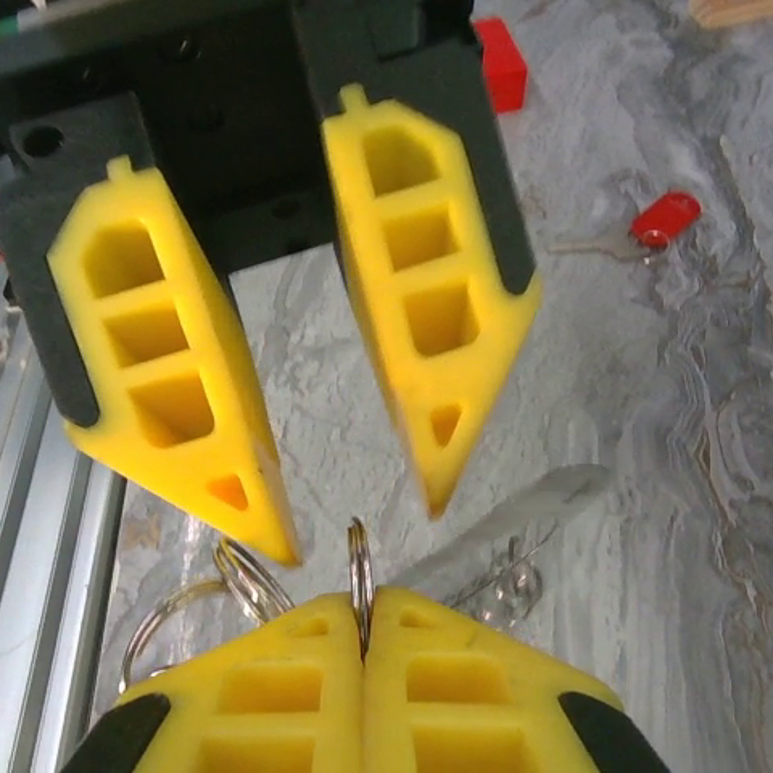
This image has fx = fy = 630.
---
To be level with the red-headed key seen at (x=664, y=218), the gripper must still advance two hundred seventy-five millimetres.
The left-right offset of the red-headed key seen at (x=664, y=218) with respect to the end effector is one hundred sixty-seven millimetres to the right.
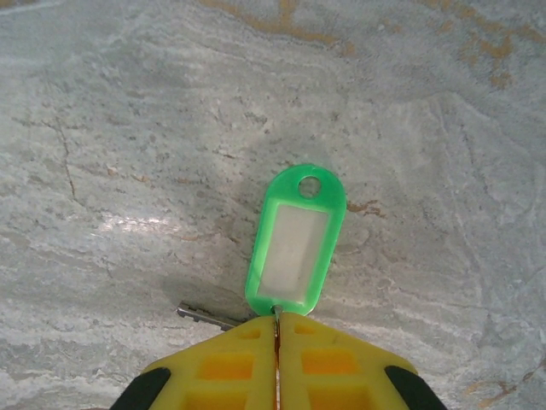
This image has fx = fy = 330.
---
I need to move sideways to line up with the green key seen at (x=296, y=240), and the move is five millimetres to the right.
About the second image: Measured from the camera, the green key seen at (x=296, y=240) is ninety-five millimetres away.
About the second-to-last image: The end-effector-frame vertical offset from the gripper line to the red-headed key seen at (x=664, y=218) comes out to ten millimetres up.
